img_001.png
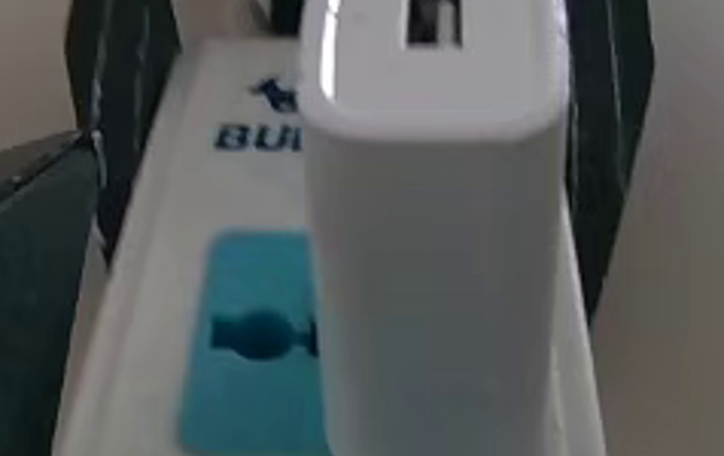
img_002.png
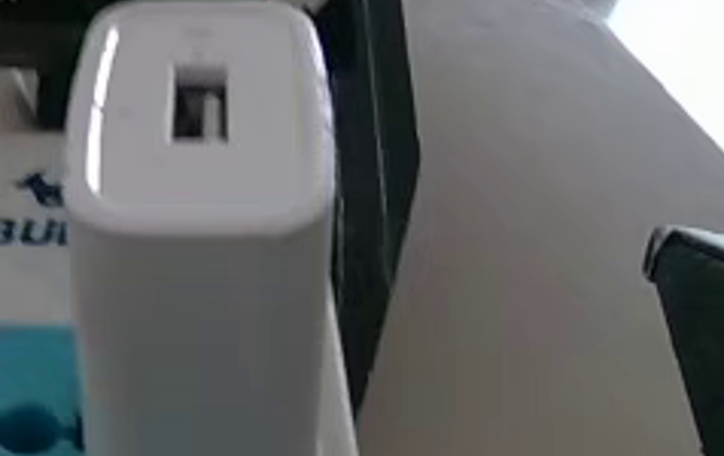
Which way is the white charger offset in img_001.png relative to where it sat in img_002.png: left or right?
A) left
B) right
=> B
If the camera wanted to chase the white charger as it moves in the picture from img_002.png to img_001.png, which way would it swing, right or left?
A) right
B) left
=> A
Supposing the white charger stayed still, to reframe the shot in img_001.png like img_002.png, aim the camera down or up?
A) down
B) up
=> B
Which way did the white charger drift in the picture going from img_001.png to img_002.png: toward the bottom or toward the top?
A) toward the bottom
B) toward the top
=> A
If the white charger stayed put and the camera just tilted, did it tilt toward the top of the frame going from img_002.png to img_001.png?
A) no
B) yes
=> A
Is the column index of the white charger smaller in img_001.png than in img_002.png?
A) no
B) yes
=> A
